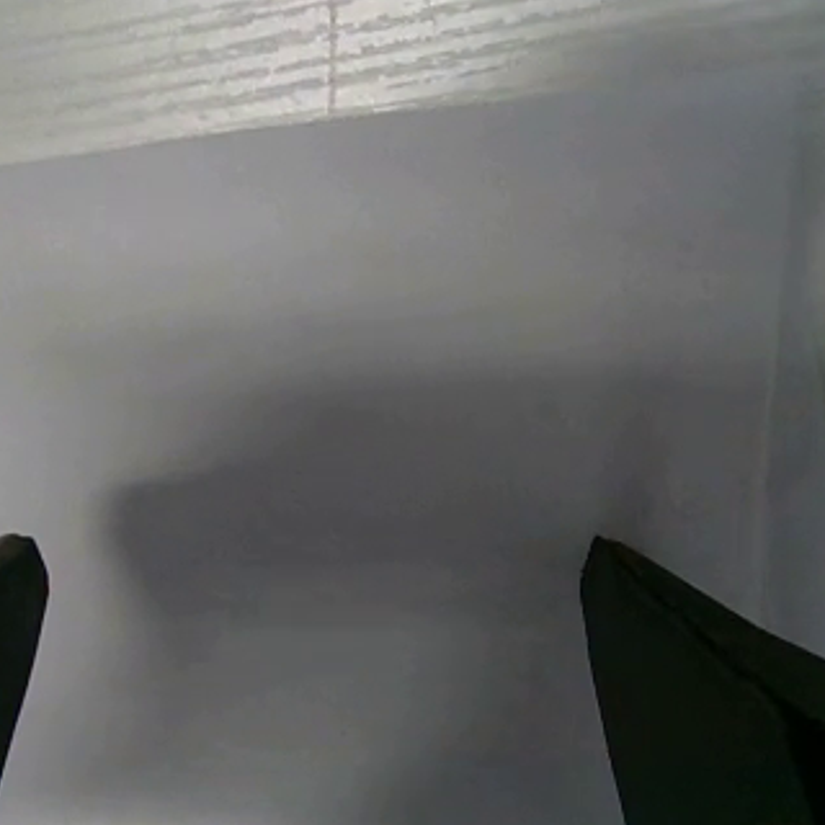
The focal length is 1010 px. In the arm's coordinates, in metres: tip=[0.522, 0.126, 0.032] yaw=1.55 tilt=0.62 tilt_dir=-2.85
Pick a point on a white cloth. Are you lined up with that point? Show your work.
White cloth: pixel (315, 395)
Going straight down, the gripper lands at: (334, 528)
Error right in the picture ≈ -0.002 m
Error up in the picture ≈ 0.022 m
Picture right, in the arm's axes = (cos(yaw), sin(yaw)) = (cos(1.55), sin(1.55)) = (0.021, 1.000)
Picture up, in the arm's axes = (-sin(yaw), cos(yaw)) = (-1.000, 0.021)
Move = error right × picture right + error up × picture up = -0.002 × (0.021, 1.000) + 0.022 × (-1.000, 0.021) = (-0.022, -0.002) m
New position = tip + move = (0.522, 0.126) + (-0.022, -0.002) = (0.500, 0.124) m
Length of the move = √((-0.022)² + (-0.002)²) = 0.022 m
Lined up (within 0.02 m)? 0.022 ≥ 0.02, so no
